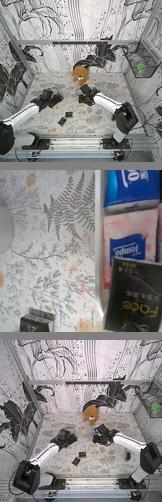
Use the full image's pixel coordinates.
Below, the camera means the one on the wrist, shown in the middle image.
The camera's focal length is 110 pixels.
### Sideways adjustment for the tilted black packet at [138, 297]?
right 0.04 m

